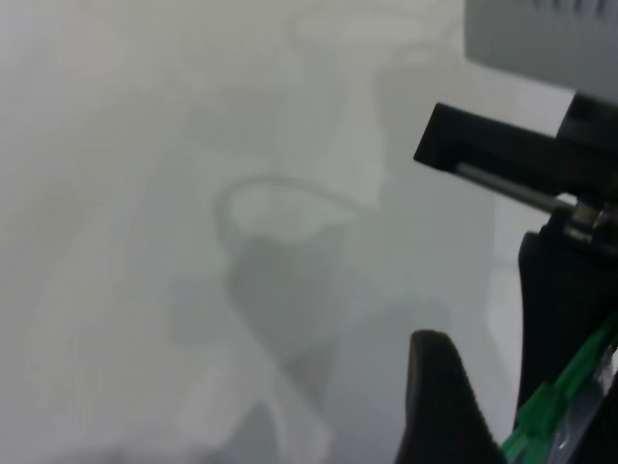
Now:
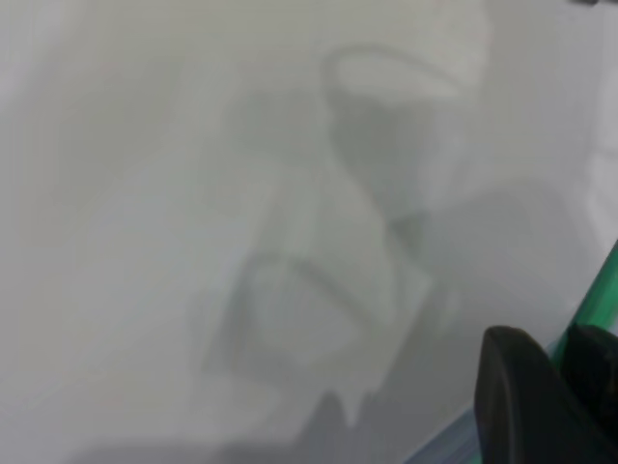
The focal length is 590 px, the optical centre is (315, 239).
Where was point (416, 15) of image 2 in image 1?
[300, 84]
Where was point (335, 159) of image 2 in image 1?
[214, 234]
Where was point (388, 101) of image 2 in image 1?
[269, 173]
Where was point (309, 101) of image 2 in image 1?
[189, 175]
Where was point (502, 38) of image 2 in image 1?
[383, 104]
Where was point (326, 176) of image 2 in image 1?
[204, 252]
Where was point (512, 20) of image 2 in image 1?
[393, 86]
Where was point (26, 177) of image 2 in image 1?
out of view
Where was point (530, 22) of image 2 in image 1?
[411, 87]
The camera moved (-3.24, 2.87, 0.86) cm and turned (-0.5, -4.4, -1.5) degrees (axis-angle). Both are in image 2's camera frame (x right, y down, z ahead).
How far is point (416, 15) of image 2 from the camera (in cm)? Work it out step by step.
Same point in image 1: (300, 84)
Lens distortion: small
Corrected for the turn = (300, 84) rotated by (0.5, 4.4, 1.5) degrees = (350, 79)
Disparity in x = 350 − 416 = -66 px
Pixels from centre = 350 − 315 = 35 px
Depth = (focal length × move right − pixels from centre × move ahead) ÷ disparity = (590 × (-3.24) − 35 × 0.86) ÷ (-66) = (-1911.6 − 30.1) ÷ (-66) = -1941.7 ÷ (-66) = 29.4 cm
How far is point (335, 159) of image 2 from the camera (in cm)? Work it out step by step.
Same point in image 1: (214, 234)
Lens distortion: small
Corrected for the turn = (214, 234) rotated by (0.5, 4.4, 1.5) degrees = (260, 227)
Disparity in x = 260 − 335 = -75 px
Pixels from centre = 260 − 315 = -55 px
Depth = (focal length × move right − pixels from centre × move ahead) ÷ disparity = (590 × (-3.24) − (-55) × 0.86) ÷ (-75) = (-1911.6 − (-47.3)) ÷ (-75) = -1864.3 ÷ (-75) = 24.9 cm
